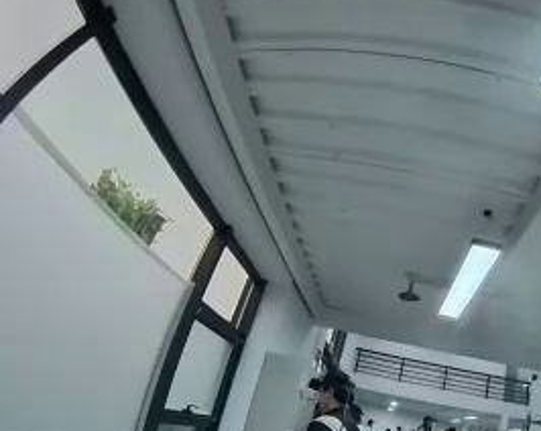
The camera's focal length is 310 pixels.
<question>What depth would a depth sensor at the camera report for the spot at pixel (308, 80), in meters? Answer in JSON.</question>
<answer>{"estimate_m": 1.79}</answer>
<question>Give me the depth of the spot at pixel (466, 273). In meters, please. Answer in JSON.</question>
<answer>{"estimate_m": 1.83}</answer>
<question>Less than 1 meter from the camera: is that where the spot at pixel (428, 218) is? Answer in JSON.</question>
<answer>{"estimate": false}</answer>
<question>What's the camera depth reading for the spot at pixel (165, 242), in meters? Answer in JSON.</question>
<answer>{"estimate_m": 2.21}</answer>
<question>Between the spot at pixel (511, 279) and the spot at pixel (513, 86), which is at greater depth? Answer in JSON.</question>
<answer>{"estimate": "spot at pixel (511, 279)"}</answer>
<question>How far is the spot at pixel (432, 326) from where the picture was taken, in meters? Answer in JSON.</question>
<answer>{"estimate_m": 3.44}</answer>
